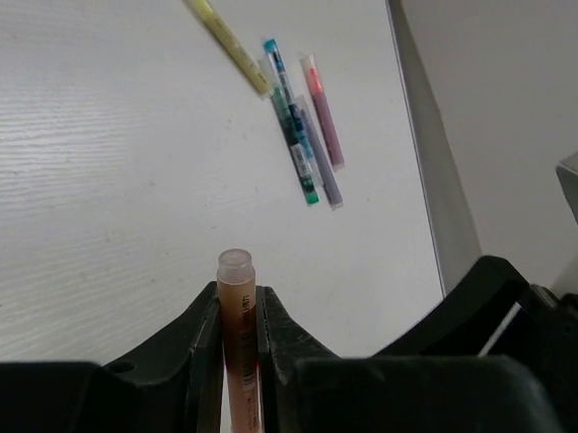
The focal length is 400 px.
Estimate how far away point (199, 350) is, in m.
0.085
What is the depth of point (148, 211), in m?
0.259
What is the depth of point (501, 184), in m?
0.612
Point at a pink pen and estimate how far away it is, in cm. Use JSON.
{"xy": [310, 71], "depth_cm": 40.3}
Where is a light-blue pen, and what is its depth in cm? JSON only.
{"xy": [270, 46], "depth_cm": 35.7}
